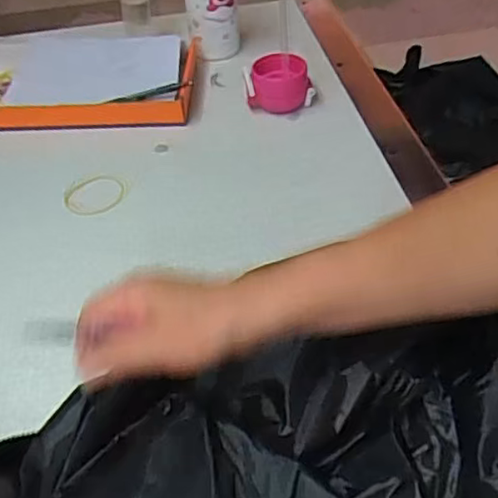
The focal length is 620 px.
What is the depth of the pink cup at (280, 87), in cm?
75.6
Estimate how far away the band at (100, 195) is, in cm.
66.4
